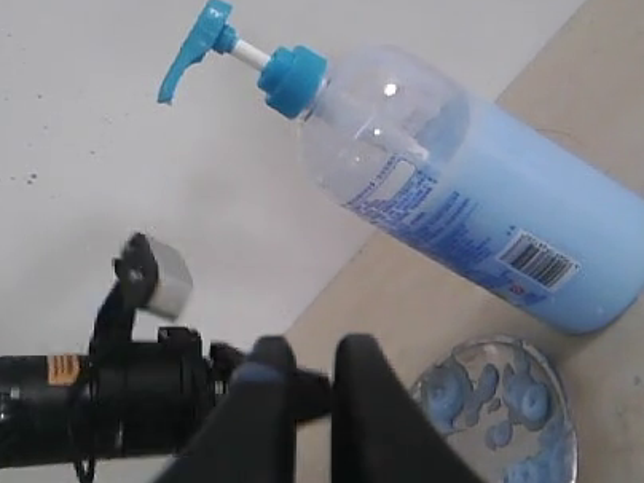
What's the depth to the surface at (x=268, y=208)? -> around 29.6 inches
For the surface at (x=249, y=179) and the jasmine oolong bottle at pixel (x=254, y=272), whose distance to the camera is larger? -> no jasmine oolong bottle visible
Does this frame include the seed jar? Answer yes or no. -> no
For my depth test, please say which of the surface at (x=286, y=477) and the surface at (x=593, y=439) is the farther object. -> the surface at (x=593, y=439)
